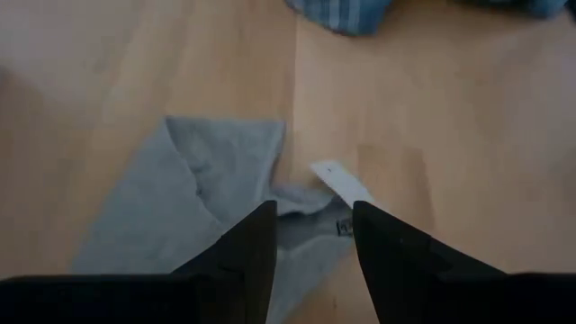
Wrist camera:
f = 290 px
Input: Straight-line distance, the spot at pixel (x=87, y=191) to the spot at pixel (x=13, y=152)? I need it in millimeters. Tell me briefly.
Output: Roughly 58 millimetres.
Input: Straight-line distance, the spot at pixel (x=294, y=102) to the spot at pixel (x=436, y=206)? I need it in millimeters. Tell me briefly.
Output: Roughly 117 millimetres.
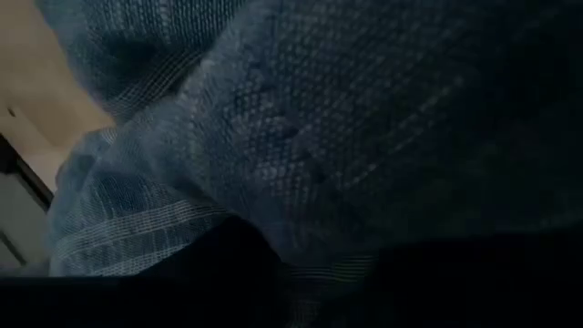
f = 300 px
Input: Straight-line distance, the spot at pixel (x=39, y=104) to the spot at pixel (x=204, y=216)? I need it in millimeters. Tell me briefly.
Output: Roughly 135 millimetres.
Input: Straight-line distance, the spot at pixel (x=23, y=15) to the spot at pixel (x=11, y=109)? I need it in millimeters. Tell me briefly.
Output: Roughly 54 millimetres.
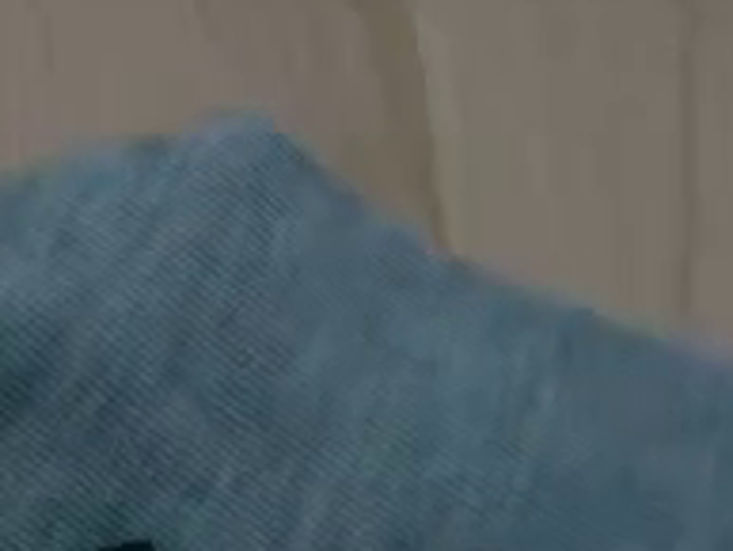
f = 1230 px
Input: Straight-line distance, the spot at pixel (x=469, y=123) to the spot at pixel (x=545, y=131)? I need it in millimeters. Tell me briefly.
Output: Roughly 7 millimetres.
Input: Straight-line distance, the spot at pixel (x=613, y=20) to the spot at pixel (x=533, y=77)? I need it in millimeters. Tell me briefly.
Output: Roughly 10 millimetres.
